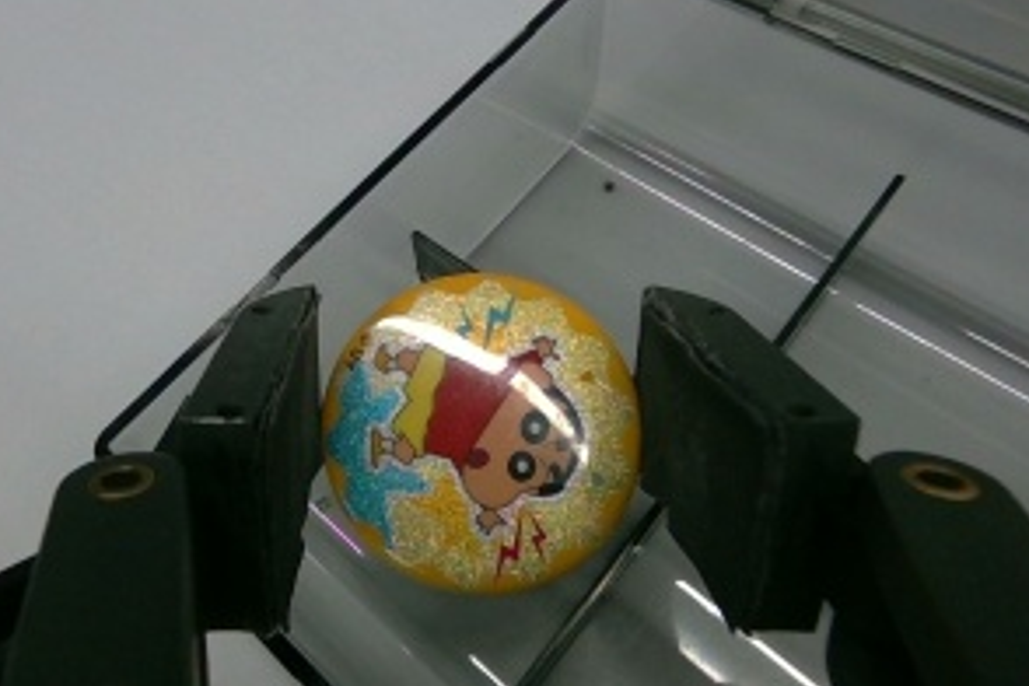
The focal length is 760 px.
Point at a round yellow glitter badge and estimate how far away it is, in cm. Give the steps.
Position in the image: (481, 411)
Opposite edges: (481, 274), (481, 589)
Size in the image = 589 − 274 = 315 px
True size ≈ 3.8 cm
Depth = focal length × true size / size in the image = 760 × 3.8 / 315 = 9.2 cm
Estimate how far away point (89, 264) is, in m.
0.176
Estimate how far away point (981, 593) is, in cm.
5.3
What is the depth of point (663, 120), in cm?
16.5
